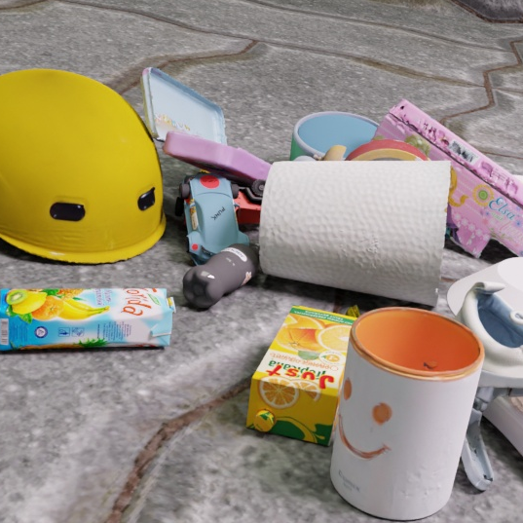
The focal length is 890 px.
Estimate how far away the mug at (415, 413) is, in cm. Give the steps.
Endpoints: (426, 310), (385, 519)
Physical span ≈ 13.3 cm
Apparent span = √((426 − 385)² + (519 − 310)²) = 213 px
Depth = focal length × physical span / apparent span = 890 × 13.3 / 213 = 55.6 cm
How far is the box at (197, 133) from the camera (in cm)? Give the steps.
Endpoints: (144, 99), (268, 175)
Physical span ≈ 15.5 cm
Apparent span = √((268 − 144)² + (175 − 99)²) = 145 px
Depth = focal length × physical span / apparent span = 890 × 15.5 / 145 = 95.1 cm
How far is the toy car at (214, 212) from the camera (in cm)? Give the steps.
Endpoints: (197, 173), (217, 253)
Physical span ≈ 7.8 cm
Apparent span = √((217 − 197)² + (253 − 173)²) = 82 px
Depth = focal length × physical span / apparent span = 890 × 7.8 / 82 = 84.7 cm
